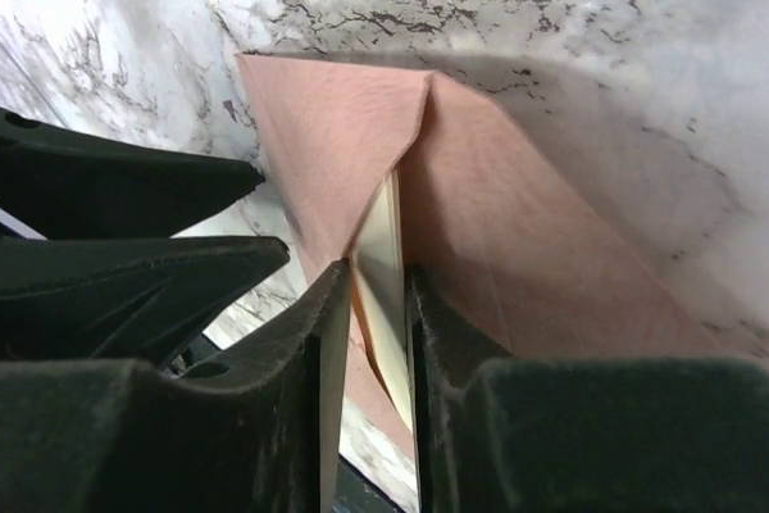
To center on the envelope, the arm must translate right.
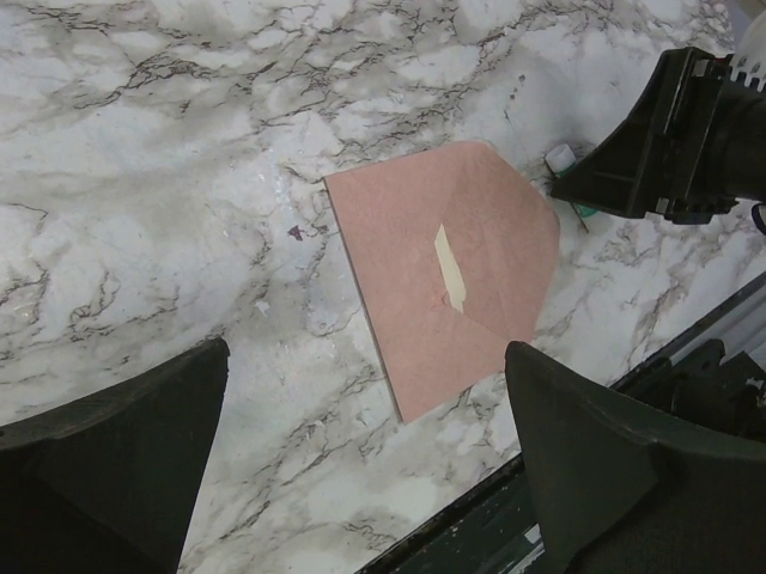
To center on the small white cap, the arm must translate right.
